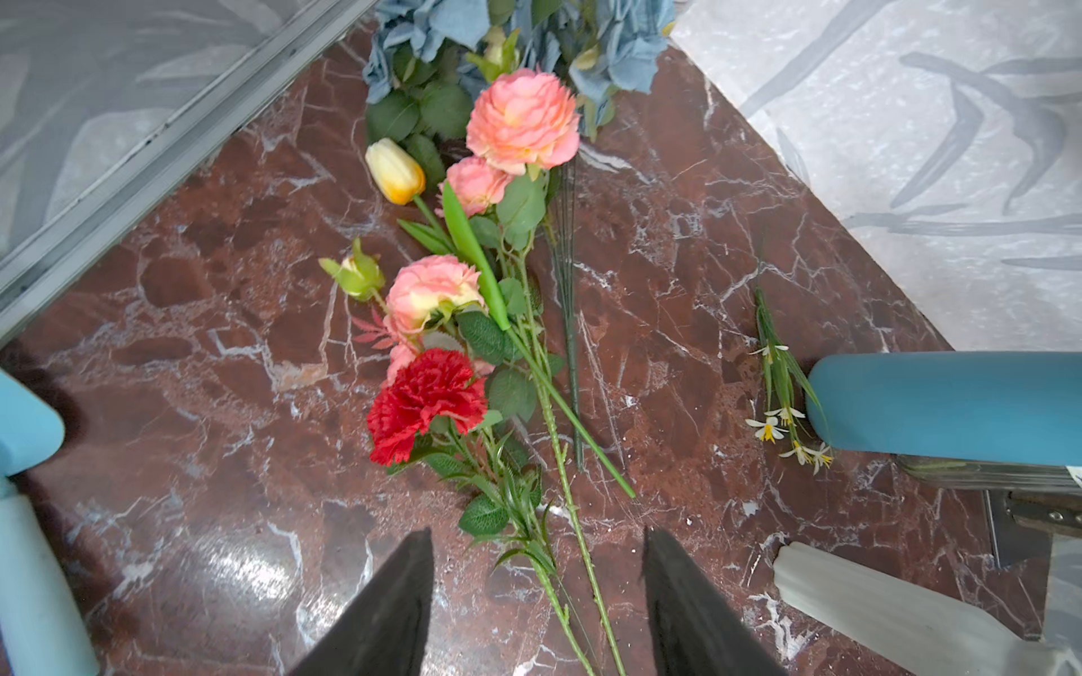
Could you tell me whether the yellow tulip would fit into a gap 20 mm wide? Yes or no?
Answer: no
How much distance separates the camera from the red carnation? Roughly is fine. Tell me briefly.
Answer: In camera coordinates, the red carnation has a depth of 204 mm.
